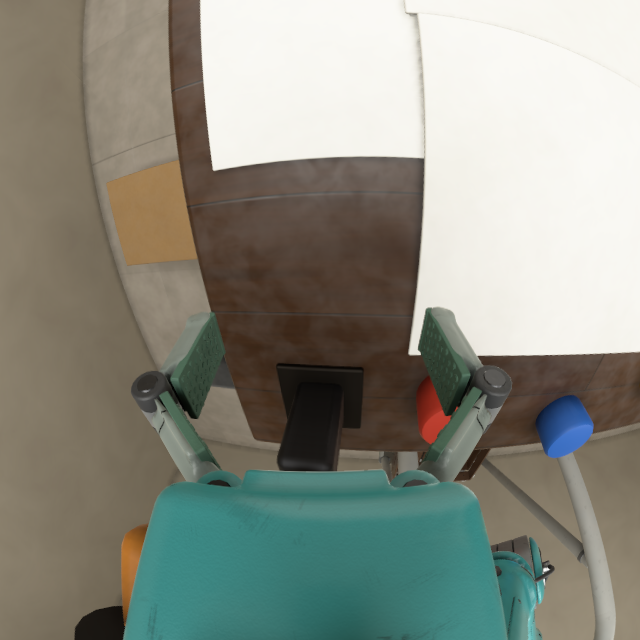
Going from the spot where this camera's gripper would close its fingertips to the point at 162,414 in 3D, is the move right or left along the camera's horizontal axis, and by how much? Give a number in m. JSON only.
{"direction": "left", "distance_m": 0.051}

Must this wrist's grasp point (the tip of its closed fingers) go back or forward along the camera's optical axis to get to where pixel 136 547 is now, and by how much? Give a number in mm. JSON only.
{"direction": "back", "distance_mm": 79}

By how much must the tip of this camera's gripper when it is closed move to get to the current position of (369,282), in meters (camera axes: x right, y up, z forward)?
(0.054, 0.046, 0.179)

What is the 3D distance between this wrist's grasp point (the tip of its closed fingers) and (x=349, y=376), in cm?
26.0

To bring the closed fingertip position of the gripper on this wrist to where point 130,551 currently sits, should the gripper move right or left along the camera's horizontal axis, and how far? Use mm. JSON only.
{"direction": "left", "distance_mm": 57}

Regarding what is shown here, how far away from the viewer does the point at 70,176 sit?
34.09 inches

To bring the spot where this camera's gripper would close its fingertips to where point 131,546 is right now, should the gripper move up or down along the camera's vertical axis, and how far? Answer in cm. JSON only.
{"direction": "down", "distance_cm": 6.4}

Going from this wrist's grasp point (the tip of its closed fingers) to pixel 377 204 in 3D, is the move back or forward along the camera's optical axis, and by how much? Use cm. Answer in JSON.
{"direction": "forward", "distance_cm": 13.3}

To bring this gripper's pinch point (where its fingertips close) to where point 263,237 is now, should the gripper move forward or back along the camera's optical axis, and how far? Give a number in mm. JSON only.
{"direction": "forward", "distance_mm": 168}

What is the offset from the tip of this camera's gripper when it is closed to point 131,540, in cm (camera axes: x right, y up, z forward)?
(-5.8, -6.3, -7.8)

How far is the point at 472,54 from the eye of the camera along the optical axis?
159 mm

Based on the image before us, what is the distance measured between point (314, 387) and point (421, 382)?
0.483 ft

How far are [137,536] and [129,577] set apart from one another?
1.5 cm

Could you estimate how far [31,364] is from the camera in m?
0.76

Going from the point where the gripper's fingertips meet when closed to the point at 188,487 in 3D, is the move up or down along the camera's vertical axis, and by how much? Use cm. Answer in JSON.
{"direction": "down", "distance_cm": 3.1}

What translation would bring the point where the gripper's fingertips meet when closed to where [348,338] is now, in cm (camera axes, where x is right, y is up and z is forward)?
(3.5, -1.8, 22.4)

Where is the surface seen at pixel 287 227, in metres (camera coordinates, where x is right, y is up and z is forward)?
(-0.034, 0.097, 0.295)

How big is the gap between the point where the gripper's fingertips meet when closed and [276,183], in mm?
200

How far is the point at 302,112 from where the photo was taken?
224 millimetres
